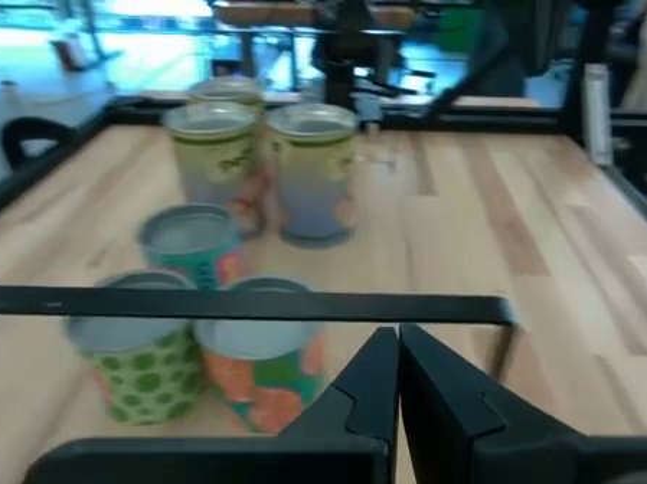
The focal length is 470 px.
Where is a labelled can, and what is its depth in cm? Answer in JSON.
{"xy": [140, 352], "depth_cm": 22.2}
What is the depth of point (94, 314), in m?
0.125
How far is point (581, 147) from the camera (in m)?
0.695
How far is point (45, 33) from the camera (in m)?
3.857
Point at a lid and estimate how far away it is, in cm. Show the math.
Location: (192, 228)
Opposite edges: (138, 237), (235, 221)
Apparent span = √((235 − 138)² + (237 − 221)²) = 98 px
Actual span ≈ 6.1 cm
Distance = focal length × actual span ÷ apparent span = 470 × 6.1 ÷ 98 = 29.3 cm
